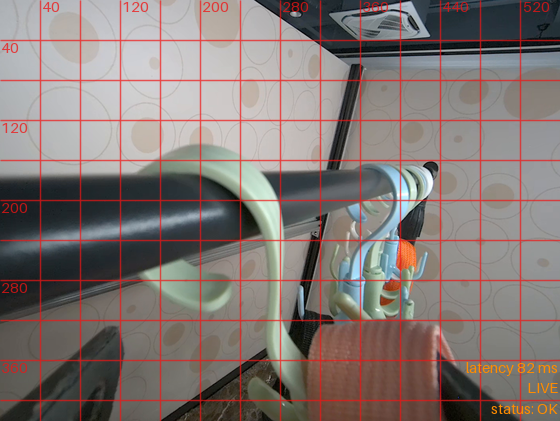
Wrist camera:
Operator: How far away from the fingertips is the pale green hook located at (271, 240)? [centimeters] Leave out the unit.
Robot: 4.1
